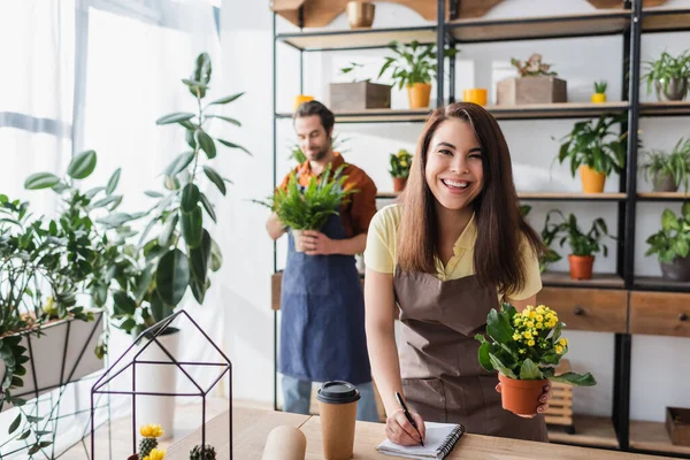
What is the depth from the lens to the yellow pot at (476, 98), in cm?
329.9
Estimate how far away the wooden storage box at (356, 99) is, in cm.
344.5
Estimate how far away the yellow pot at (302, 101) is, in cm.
343.0
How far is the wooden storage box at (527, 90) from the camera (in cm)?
324.4
